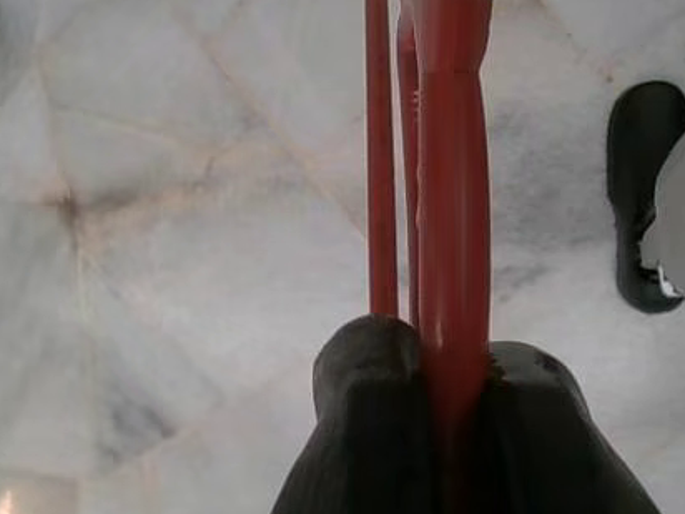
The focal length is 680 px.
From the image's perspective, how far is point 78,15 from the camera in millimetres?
676

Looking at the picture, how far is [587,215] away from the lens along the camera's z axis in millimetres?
604

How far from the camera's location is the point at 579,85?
1.920ft

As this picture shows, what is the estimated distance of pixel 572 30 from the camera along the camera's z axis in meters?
0.578

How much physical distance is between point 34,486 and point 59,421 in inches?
4.01

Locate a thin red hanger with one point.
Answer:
[454, 137]

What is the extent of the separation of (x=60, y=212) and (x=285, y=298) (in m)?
0.256

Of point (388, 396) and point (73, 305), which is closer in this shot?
point (388, 396)

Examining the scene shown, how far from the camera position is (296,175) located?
657 millimetres

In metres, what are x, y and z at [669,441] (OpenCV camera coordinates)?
(0.315, 0.178, 0.628)

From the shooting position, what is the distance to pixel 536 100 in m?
0.595

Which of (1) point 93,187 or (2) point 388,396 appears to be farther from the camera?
(1) point 93,187

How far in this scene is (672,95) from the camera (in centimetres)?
55.7

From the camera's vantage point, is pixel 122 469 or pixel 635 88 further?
pixel 122 469

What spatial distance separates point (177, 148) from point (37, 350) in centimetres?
29.1

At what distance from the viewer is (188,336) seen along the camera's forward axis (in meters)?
0.719

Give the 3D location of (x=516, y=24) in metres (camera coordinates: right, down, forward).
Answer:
(0.151, -0.201, 0.587)

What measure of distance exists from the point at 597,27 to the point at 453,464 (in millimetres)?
582
